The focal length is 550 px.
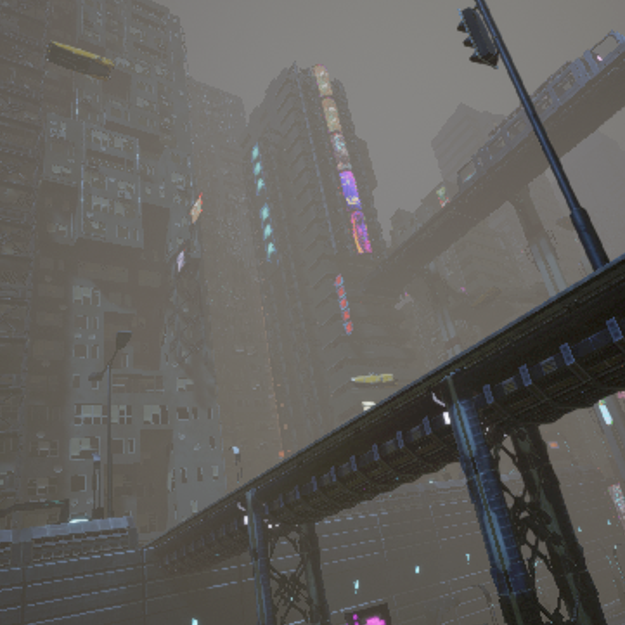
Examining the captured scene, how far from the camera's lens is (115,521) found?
35772mm

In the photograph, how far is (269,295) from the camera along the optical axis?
7973 cm

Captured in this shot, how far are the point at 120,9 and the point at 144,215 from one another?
35247 millimetres

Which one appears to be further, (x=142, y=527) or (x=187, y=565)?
(x=142, y=527)

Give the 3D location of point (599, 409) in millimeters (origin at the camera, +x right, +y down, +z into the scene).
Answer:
(26124, 8812, 47022)

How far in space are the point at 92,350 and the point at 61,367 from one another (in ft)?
10.5

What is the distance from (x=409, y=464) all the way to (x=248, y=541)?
12459mm

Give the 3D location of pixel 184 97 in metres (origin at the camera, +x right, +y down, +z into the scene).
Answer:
(-16.59, -28.91, 77.70)

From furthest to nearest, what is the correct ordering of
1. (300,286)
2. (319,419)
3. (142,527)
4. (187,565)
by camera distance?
(300,286) > (319,419) > (142,527) > (187,565)

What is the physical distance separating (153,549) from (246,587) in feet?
21.6

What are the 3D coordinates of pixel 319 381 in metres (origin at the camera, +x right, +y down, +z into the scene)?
(1.37, 8.81, 70.54)

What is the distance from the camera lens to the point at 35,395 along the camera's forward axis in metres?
50.3

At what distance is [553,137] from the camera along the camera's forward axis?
51047 millimetres

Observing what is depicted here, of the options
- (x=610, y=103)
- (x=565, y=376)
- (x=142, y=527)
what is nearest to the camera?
(x=565, y=376)

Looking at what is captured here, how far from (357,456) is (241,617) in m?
22.5

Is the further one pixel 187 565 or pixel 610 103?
pixel 610 103

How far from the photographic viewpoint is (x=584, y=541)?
56.0 metres

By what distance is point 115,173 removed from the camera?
61.9 m

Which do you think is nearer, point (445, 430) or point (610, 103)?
point (445, 430)

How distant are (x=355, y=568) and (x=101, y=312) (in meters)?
34.0

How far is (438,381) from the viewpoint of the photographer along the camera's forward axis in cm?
1689

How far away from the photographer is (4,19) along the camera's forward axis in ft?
224

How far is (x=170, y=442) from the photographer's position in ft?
181
